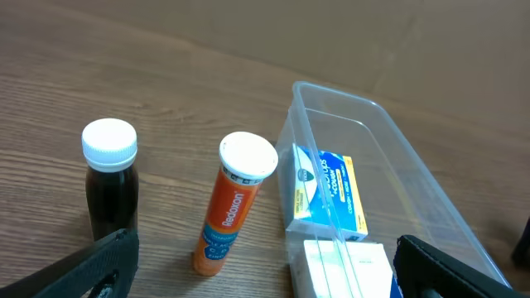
Question: Find the distance between the orange tube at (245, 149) and the camera. Answer in a sentence.
Answer: It's about 6.0 inches away.

Question: Give the straight-line distance between the container at (337, 123) and the tool tip. Answer in a sentence.
Answer: Distance is 11.7 inches.

Question: Does the orange tube lie on the left-hand or right-hand side of the gripper? Tell me briefly.
Answer: Left for the orange tube.

Question: What lateral offset do the fingertips have to make up to be aligned with the dark bottle? Tell me briefly.
Answer: 3.6 inches left.

